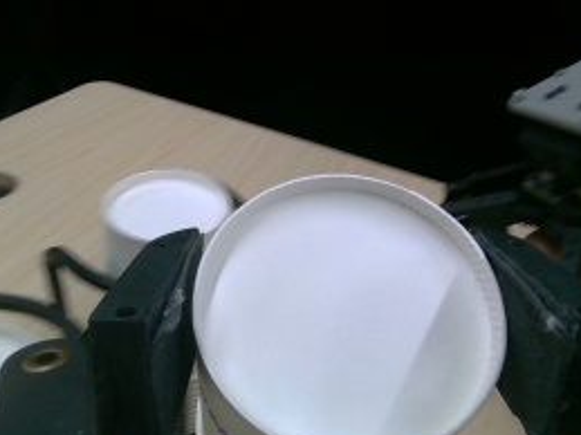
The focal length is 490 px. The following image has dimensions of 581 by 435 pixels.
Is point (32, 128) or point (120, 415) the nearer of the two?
point (120, 415)

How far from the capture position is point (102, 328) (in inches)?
2.66

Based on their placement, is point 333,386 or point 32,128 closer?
point 333,386

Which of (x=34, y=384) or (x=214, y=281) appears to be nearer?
(x=34, y=384)

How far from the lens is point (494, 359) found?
7.6 centimetres

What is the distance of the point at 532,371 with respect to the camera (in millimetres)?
76

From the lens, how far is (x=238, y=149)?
0.541 metres

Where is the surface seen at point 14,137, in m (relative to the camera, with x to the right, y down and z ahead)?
(-0.282, -0.081, 0.497)

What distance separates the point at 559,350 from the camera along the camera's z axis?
0.069 metres

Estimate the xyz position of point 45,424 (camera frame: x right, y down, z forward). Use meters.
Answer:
(-0.028, 0.024, 0.054)

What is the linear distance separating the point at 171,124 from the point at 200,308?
1.702ft

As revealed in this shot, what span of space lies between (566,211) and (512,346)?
0.708 ft

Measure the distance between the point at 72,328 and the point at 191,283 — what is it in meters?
0.099

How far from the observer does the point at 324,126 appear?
3.256 ft

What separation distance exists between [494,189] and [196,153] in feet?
1.035

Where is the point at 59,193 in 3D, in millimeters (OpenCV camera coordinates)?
(-205, -21, 431)

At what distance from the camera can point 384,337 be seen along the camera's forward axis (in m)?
0.080

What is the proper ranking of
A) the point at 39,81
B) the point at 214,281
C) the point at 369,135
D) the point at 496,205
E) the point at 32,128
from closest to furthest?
the point at 214,281
the point at 496,205
the point at 32,128
the point at 369,135
the point at 39,81

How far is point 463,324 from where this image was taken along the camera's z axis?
0.264ft

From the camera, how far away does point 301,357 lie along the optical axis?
3.08 inches

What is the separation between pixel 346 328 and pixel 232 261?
0.075ft

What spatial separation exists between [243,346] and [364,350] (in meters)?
0.020

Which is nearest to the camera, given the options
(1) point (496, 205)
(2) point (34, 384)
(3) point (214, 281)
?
(2) point (34, 384)
